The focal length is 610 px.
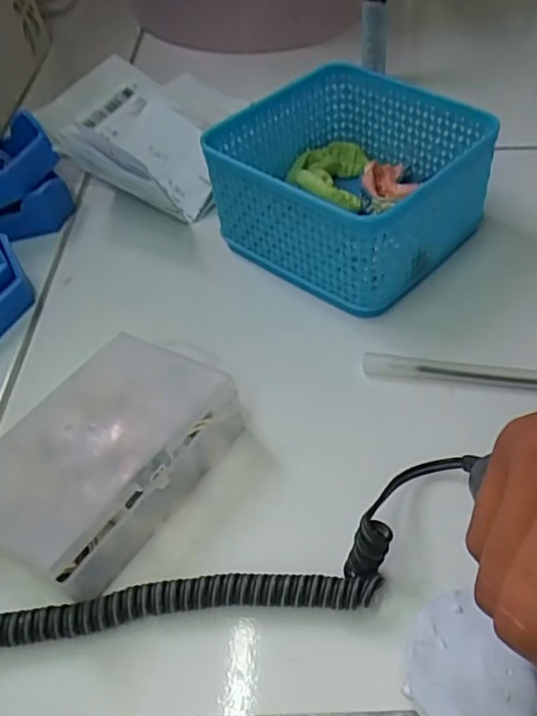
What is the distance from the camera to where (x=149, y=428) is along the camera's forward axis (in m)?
0.28

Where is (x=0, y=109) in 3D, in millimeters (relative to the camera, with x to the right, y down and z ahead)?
(-188, -171, 525)

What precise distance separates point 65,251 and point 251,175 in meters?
0.14

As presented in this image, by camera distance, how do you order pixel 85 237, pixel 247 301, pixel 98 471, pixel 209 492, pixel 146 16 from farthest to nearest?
pixel 146 16, pixel 85 237, pixel 247 301, pixel 209 492, pixel 98 471

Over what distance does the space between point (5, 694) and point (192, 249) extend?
27.8cm

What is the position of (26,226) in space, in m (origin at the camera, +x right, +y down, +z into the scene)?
(-0.148, -0.076, 0.436)

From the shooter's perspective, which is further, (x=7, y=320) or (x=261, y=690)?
(x=7, y=320)

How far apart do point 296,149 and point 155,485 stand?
27.0 cm

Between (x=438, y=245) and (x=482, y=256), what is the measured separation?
38mm

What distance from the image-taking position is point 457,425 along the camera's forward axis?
307 mm

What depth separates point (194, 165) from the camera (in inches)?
17.51

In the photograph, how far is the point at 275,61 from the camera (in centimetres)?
62.3

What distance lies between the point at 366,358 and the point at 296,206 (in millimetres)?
86

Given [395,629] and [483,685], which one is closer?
[483,685]

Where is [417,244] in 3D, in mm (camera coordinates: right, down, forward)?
(84, -61, 353)

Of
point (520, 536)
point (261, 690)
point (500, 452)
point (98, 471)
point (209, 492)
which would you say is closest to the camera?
point (520, 536)

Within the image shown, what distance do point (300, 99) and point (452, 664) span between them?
35.5 cm

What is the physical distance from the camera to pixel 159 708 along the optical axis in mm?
221

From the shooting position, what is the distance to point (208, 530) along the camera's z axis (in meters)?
0.28

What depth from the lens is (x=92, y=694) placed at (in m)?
0.23

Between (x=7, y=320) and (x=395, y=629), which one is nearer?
(x=395, y=629)

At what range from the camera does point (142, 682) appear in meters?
0.23

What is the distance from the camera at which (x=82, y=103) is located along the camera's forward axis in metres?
0.48
